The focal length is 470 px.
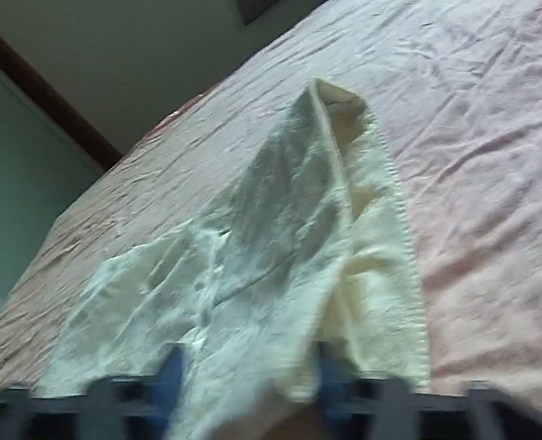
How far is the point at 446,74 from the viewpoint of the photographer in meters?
0.32

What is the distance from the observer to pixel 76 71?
1601mm

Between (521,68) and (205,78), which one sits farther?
(205,78)

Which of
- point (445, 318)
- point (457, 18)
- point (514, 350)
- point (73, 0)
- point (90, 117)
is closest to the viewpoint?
point (514, 350)

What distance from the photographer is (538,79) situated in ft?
0.80

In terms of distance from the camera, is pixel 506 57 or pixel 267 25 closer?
pixel 506 57

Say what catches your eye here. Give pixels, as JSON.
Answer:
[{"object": "pants", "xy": [285, 232]}]

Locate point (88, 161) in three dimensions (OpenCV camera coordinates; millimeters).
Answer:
(-695, -228, 1720)

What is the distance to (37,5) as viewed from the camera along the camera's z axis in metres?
1.44

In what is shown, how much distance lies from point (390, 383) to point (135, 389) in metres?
0.05

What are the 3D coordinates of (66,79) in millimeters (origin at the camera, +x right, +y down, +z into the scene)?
(-759, -535, 1618)

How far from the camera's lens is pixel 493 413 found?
7.5cm

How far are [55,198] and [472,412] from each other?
161.3 cm

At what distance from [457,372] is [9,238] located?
1372mm

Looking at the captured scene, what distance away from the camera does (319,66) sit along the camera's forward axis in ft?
1.75

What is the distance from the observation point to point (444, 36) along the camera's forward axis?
1.206ft

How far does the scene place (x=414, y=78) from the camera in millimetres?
351

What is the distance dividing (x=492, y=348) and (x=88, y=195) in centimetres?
86.5
